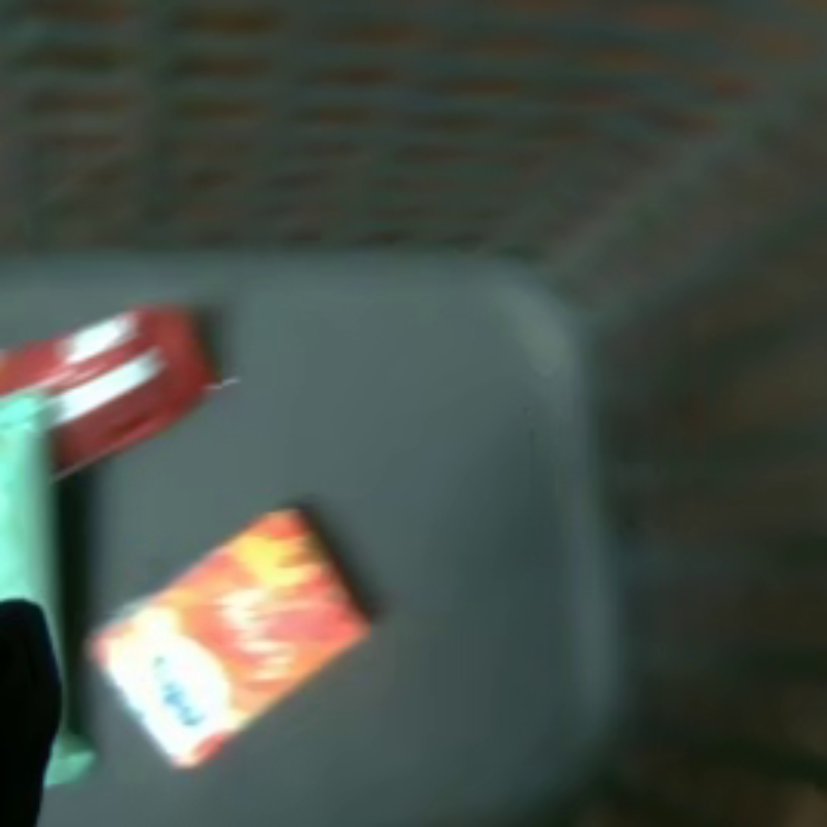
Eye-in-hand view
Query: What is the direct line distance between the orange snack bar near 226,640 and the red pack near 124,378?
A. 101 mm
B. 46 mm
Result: A
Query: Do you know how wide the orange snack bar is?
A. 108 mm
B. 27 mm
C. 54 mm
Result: C
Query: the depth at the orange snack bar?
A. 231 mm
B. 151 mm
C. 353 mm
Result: C
